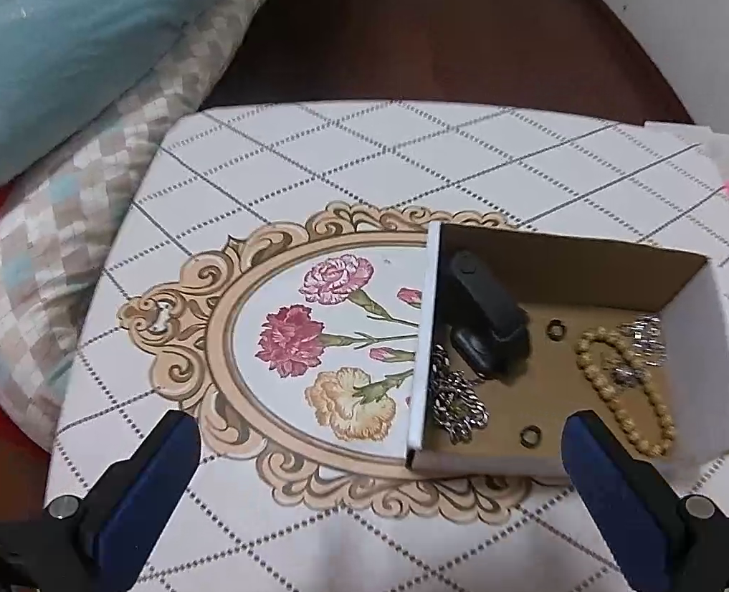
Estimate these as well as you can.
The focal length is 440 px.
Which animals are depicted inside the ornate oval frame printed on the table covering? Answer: It depicts flowers, not animals.
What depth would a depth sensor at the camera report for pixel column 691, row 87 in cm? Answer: 84.2
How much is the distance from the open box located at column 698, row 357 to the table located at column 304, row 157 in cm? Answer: 32.8
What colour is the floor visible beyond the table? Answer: The floor is dark reddish-brown.
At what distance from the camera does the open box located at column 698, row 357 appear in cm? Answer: 20.7
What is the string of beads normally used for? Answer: It is normally worn as jewellery.
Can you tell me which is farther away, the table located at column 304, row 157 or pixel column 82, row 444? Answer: table located at column 304, row 157
